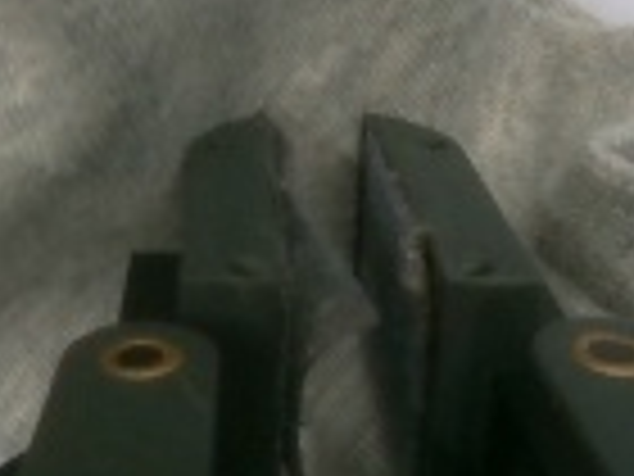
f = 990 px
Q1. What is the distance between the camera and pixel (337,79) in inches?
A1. 3.8 inches

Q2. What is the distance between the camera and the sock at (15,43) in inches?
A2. 3.1 inches

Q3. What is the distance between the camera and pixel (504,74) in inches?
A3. 4.0 inches

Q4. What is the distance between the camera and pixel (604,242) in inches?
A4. 3.7 inches

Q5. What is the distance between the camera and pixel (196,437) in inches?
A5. 2.2 inches

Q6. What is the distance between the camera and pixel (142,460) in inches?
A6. 2.1 inches

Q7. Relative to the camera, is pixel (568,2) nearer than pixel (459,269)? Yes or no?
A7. no

